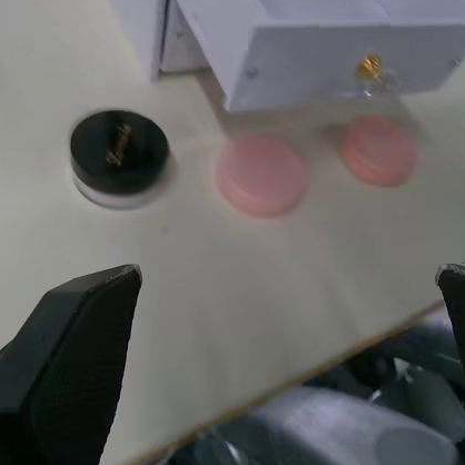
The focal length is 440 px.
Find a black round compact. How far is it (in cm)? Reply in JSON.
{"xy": [118, 146], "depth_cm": 23.7}
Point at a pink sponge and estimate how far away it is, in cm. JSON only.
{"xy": [261, 176], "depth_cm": 27.0}
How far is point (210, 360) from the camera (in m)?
0.218
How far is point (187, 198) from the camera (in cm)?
26.2
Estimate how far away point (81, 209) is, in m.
0.239
